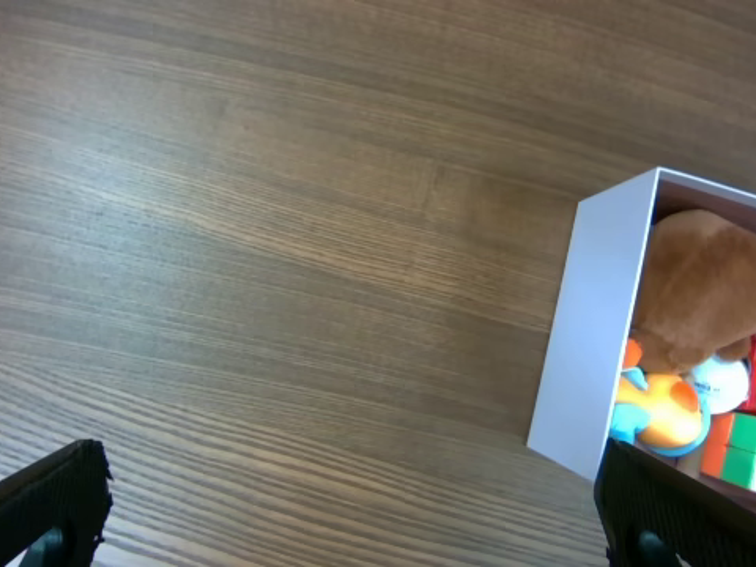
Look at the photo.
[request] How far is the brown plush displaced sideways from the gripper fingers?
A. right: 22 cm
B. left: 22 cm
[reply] A
